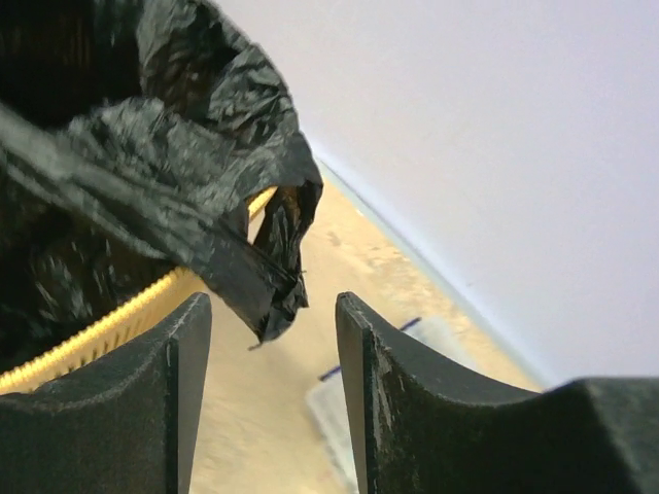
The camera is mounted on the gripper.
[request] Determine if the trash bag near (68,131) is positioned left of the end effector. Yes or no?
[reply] Yes.
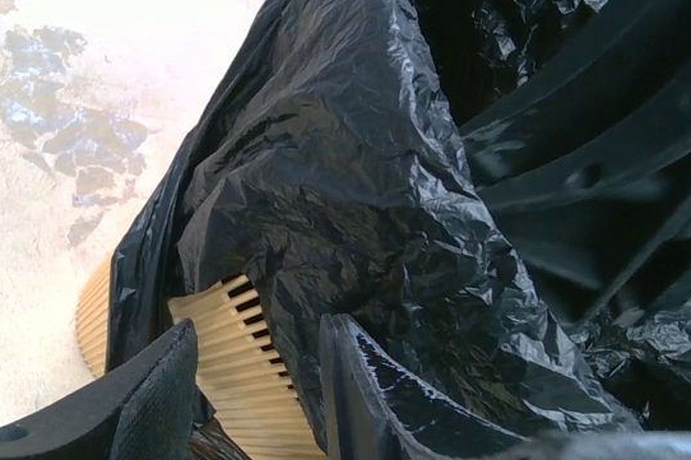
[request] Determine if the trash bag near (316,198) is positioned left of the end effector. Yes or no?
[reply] No.
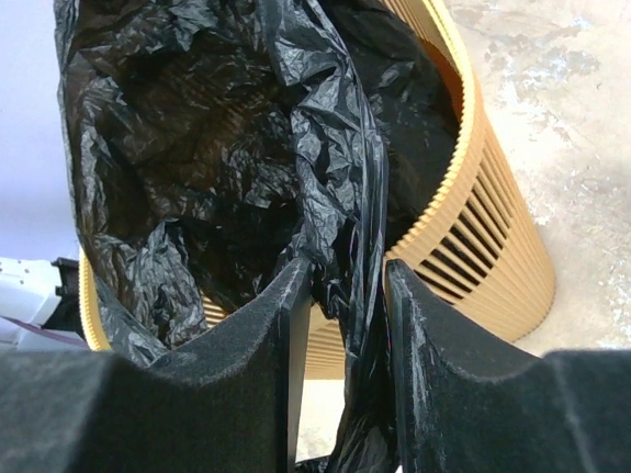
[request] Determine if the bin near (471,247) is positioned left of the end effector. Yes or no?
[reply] No.
